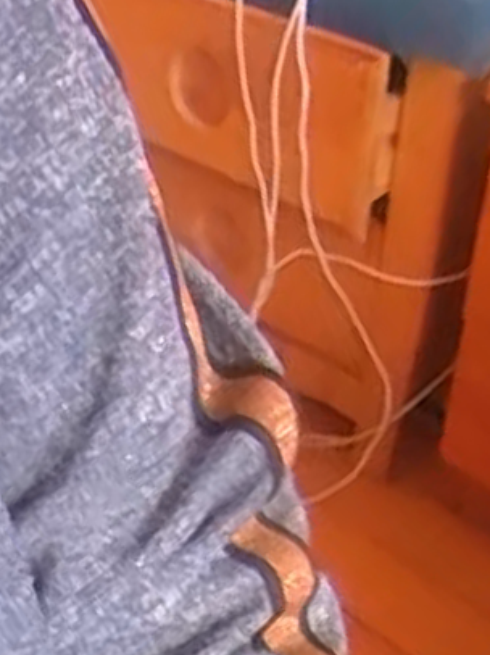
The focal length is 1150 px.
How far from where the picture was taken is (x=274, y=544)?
293mm

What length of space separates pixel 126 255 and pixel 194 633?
0.101 metres

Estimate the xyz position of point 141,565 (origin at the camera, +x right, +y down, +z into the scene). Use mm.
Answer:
(-24, 55, 259)

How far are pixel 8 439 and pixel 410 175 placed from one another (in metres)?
0.812

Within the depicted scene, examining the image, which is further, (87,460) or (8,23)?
(87,460)

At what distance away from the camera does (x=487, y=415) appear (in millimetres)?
1012

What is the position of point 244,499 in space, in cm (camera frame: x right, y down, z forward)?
(0.0, 4.1, 27.3)

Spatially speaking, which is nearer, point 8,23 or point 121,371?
point 8,23

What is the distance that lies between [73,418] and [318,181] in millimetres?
809

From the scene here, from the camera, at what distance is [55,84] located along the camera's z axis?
0.704 feet

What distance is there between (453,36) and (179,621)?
748 millimetres

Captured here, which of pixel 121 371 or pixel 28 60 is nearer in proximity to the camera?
pixel 28 60

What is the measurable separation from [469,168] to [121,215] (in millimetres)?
748

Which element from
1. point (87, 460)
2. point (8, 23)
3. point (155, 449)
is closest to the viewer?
point (8, 23)

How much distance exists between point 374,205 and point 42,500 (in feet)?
2.715

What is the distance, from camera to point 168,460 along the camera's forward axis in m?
0.266

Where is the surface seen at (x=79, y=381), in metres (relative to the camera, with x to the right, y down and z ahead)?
(-0.035, 0.011, 0.243)

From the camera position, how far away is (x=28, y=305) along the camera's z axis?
214 mm

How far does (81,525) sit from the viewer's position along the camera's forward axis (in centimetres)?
24.1

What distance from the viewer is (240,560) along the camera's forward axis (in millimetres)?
282

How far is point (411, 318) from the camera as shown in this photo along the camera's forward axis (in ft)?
3.573

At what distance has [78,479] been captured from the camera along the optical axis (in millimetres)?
237

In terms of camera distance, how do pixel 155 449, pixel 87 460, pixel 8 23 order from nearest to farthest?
pixel 8 23 < pixel 87 460 < pixel 155 449
